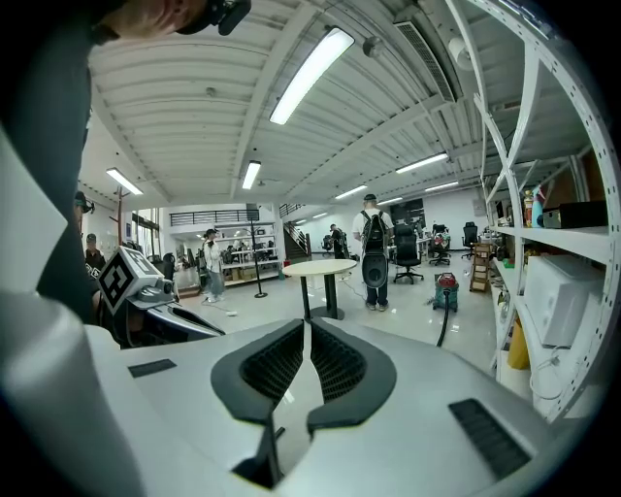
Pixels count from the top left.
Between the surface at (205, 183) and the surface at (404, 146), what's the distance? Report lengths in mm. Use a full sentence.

A straight line from the surface at (205, 183) to the surface at (404, 146) would be 4863 mm long.

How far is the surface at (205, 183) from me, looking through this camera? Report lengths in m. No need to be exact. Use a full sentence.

Along the camera's viewing axis, the surface at (205, 183) is 3.18 m out.

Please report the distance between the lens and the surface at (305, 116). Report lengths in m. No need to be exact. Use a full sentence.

The range from the camera to the surface at (305, 116) is 1.79 m.

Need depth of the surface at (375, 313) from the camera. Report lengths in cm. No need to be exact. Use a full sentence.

From where the picture was taken, the surface at (375, 313) is about 187 cm away.

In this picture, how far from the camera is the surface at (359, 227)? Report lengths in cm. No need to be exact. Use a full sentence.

From the lens, the surface at (359, 227) is about 208 cm away.

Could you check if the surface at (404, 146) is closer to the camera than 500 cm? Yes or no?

yes

